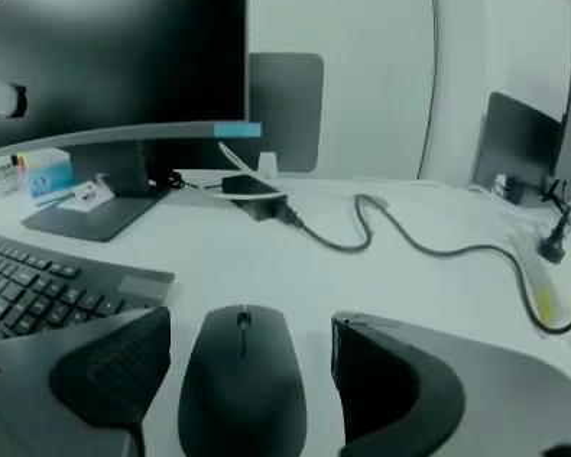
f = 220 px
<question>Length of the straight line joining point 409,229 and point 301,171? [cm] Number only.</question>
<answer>24.4</answer>
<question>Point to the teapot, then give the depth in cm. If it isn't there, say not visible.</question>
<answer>not visible</answer>
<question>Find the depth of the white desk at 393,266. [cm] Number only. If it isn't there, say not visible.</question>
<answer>22.6</answer>
